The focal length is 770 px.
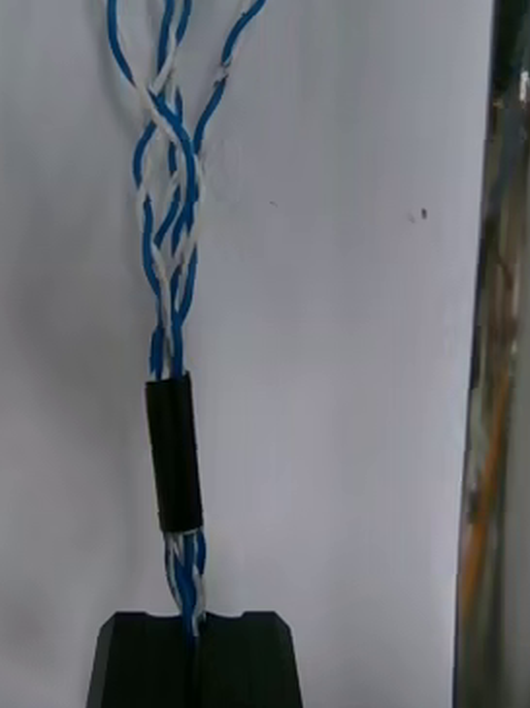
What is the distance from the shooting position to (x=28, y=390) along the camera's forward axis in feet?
0.410

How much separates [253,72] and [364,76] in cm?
1.6

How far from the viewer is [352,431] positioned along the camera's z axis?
13.5 cm

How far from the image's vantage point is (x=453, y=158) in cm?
11.7

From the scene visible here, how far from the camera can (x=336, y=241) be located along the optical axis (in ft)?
0.396

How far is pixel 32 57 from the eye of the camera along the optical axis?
10.4 cm

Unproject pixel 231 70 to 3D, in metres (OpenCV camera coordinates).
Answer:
(-0.005, -0.041, 0.108)

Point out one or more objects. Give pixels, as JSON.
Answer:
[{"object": "blue-and-white cable", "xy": [171, 128]}]

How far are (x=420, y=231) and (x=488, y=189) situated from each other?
0.040 feet

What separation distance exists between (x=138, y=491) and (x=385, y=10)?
8.8 cm

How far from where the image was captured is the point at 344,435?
0.442 feet

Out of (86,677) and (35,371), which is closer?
(35,371)

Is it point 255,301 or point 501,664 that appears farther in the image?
point 501,664

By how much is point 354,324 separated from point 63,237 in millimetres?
49

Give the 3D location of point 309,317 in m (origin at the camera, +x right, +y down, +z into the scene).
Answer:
(0.007, -0.006, 0.125)

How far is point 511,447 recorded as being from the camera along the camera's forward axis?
13.2 centimetres

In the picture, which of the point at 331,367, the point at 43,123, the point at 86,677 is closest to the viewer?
the point at 43,123

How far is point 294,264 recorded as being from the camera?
4.78 inches
